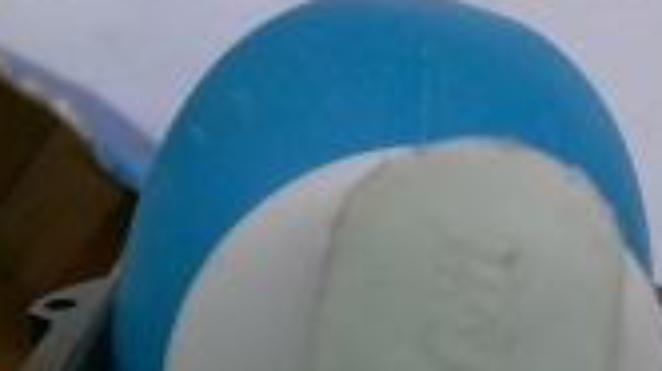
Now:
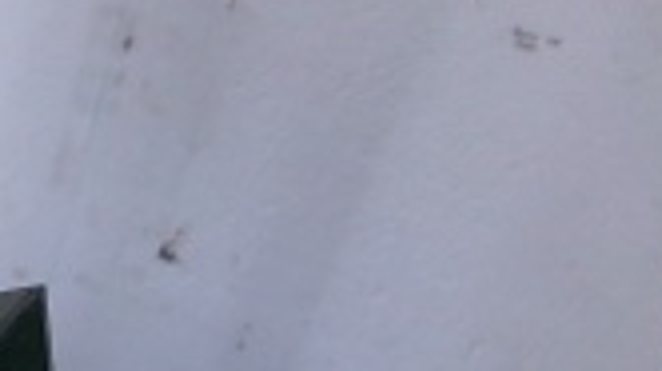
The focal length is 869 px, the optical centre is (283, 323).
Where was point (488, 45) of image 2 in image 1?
out of view
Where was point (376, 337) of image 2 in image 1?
hidden
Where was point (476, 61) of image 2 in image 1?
out of view
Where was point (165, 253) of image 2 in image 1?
hidden
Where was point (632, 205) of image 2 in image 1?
out of view
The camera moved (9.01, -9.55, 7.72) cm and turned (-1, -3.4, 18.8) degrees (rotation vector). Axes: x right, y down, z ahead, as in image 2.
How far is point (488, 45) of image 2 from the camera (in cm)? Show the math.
In image 1: out of view, so can't triangulate
Depth by eye ≈ 29.2 cm
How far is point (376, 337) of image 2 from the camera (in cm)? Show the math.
In image 1: hidden, so can't triangulate
Depth by eye ≈ 31.4 cm
